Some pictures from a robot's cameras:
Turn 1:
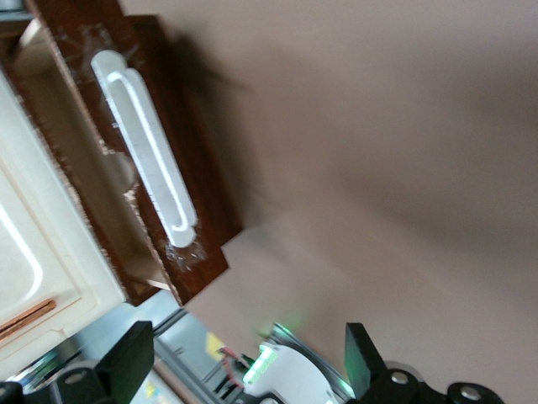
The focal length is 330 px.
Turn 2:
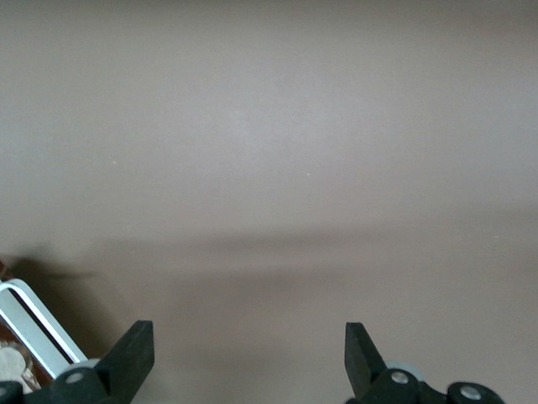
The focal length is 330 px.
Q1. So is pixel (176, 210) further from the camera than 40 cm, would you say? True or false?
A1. True

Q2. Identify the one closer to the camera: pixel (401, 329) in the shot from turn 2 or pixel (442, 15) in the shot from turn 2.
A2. Weighing pixel (401, 329) in the shot from turn 2 against pixel (442, 15) in the shot from turn 2 for camera distance, the nearer is pixel (442, 15) in the shot from turn 2.

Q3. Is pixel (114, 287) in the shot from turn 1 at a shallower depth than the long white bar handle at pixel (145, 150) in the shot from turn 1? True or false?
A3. False

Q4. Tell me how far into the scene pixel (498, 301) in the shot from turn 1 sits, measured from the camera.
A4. The range from the camera to pixel (498, 301) in the shot from turn 1 is 33.3 cm.

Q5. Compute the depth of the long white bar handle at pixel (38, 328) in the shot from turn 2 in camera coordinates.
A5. The distance between the lens and the long white bar handle at pixel (38, 328) in the shot from turn 2 is 42.2 cm.

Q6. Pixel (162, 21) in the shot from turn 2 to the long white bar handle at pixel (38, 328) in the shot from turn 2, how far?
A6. The real-world distance between pixel (162, 21) in the shot from turn 2 and the long white bar handle at pixel (38, 328) in the shot from turn 2 is approximately 48.1 cm.

